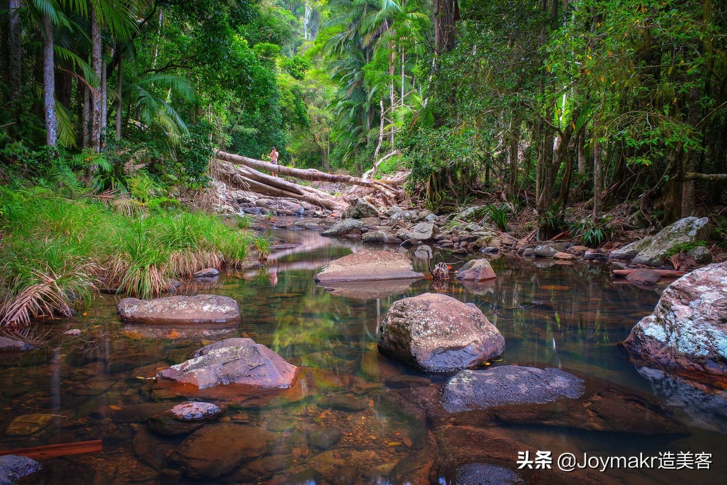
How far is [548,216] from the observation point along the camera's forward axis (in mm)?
10633

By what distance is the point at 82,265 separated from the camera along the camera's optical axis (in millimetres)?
4855

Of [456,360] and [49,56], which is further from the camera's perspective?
[49,56]

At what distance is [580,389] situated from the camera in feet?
9.67

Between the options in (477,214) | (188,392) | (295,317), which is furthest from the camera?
(477,214)

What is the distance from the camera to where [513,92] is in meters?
9.33

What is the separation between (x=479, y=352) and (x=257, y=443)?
6.29 ft

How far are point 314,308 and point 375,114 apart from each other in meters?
27.5

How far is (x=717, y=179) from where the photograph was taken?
7676 millimetres

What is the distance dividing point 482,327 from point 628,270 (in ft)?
16.1

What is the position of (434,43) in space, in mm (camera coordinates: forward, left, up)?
(14492, -2448, 6807)

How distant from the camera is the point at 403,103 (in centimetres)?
2419

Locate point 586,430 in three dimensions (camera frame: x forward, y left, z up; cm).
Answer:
(246, -130, -110)

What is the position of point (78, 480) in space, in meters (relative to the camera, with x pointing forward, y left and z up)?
(2.01, 1.36, -1.13)

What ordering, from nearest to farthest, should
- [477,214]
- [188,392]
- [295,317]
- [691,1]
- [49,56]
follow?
[188,392] → [295,317] → [691,1] → [49,56] → [477,214]

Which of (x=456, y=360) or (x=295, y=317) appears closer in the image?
(x=456, y=360)

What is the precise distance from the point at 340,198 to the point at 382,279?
13814 mm

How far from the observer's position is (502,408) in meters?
2.70

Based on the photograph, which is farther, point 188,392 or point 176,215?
point 176,215

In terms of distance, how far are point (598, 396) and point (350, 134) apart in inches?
1242

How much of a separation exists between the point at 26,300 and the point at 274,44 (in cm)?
1884

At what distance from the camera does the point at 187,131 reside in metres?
10.9

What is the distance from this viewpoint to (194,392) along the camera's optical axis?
114 inches
